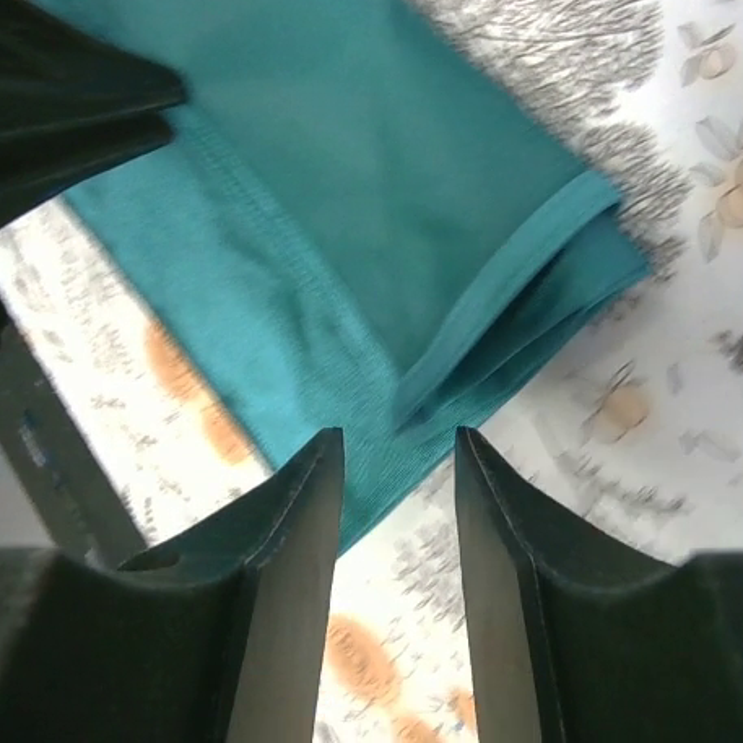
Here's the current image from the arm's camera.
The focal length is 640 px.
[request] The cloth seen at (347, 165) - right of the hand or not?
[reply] No.
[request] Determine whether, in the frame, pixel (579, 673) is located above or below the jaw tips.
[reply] Below.
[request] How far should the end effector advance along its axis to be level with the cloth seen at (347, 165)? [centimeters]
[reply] 7.6 centimeters.
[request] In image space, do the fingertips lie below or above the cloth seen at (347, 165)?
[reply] Below.
